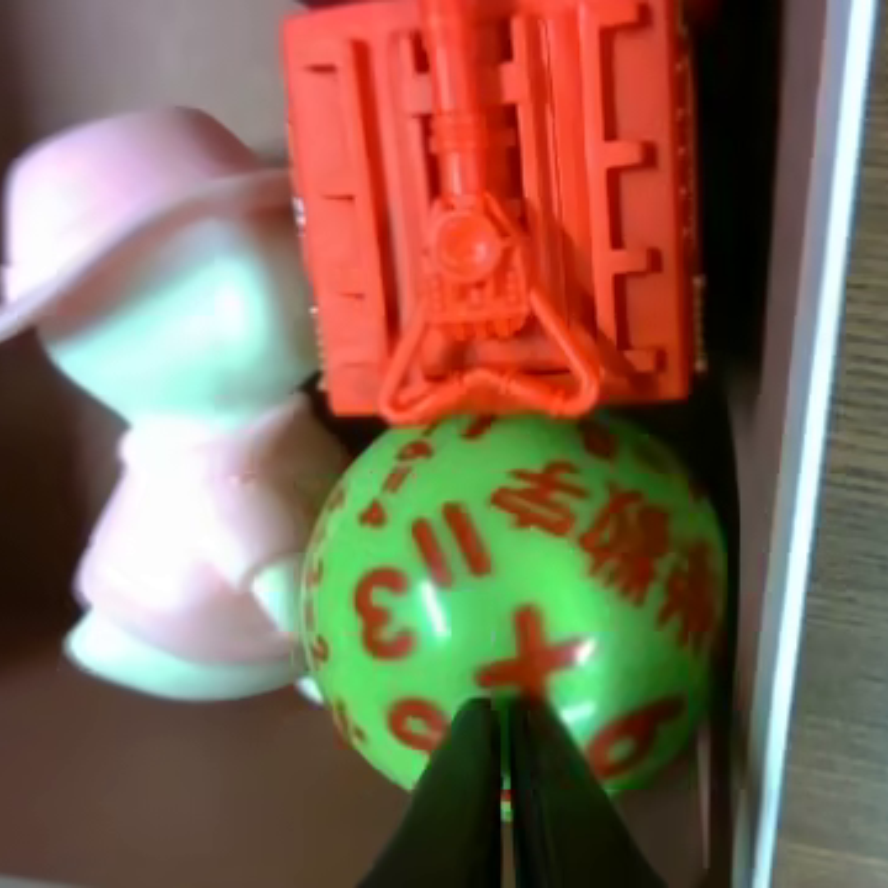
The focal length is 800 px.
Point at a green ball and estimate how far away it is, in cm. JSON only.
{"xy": [516, 593], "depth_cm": 9.9}
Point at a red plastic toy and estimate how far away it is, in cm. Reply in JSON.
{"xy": [494, 201], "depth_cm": 8.4}
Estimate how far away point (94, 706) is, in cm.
15.3
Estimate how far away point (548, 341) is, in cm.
8.8
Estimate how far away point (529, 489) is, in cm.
10.2
